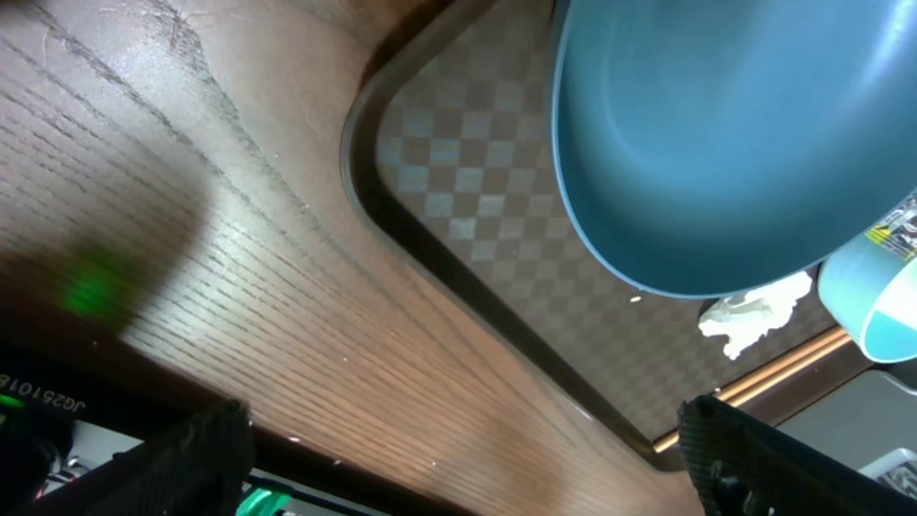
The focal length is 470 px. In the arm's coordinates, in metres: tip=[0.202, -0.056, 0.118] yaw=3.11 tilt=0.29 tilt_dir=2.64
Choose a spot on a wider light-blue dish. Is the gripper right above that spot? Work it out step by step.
Wider light-blue dish: at (734, 105)
Where the gripper would land: (382, 175)
Gap right in the image ~ 0.166 m
Gap up in the image ~ 0.021 m
Image right, in the arm's axes = (cos(yaw), sin(yaw)) = (cos(3.11), sin(3.11)) = (-1.000, 0.032)
Image up, in the arm's axes = (-sin(yaw), cos(yaw)) = (-0.032, -1.000)
Move = gap right * image right + gap up * image up = 0.166 * (-1.000, 0.032) + 0.021 * (-0.032, -1.000) = (-0.167, -0.016) m
Goal = tip + move = (0.202, -0.056) + (-0.167, -0.016) = (0.035, -0.072) m
Distance to move = sqrt((-0.167)**2 + (-0.016)**2) = 0.168 m
Lined up (within 0.02 m)? 0.168 >= 0.02, so no
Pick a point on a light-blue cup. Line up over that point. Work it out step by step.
Light-blue cup: at (867, 281)
Where the gripper would land: (382, 175)
Gap right in the image ~ 0.251 m
Gap up in the image ~ -0.067 m
Image right, in the arm's axes = (cos(yaw), sin(yaw)) = (cos(3.11), sin(3.11)) = (-1.000, 0.032)
Image up, in the arm's axes = (-sin(yaw), cos(yaw)) = (-0.032, -1.000)
Move = gap right * image right + gap up * image up = 0.251 * (-1.000, 0.032) + (-0.067) * (-0.032, -1.000) = (-0.249, 0.075) m
Goal = tip + move = (0.202, -0.056) + (-0.249, 0.075) = (-0.047, 0.019) m
Distance to move = sqrt((-0.249)**2 + 0.075**2) = 0.260 m
Lined up already (within 0.02 m)? 0.260 >= 0.02, so no
